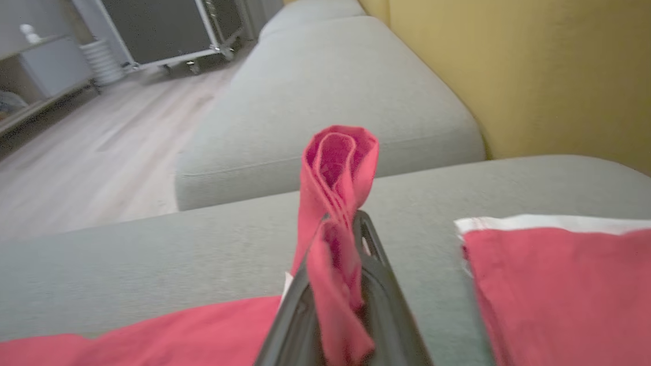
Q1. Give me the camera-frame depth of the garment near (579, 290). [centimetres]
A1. 14.3 centimetres

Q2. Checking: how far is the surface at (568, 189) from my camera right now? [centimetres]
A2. 27.3 centimetres

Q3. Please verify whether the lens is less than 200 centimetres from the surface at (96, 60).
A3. no

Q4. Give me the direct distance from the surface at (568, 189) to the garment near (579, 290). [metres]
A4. 0.178 metres

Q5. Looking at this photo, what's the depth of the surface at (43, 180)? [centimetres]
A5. 140.5 centimetres

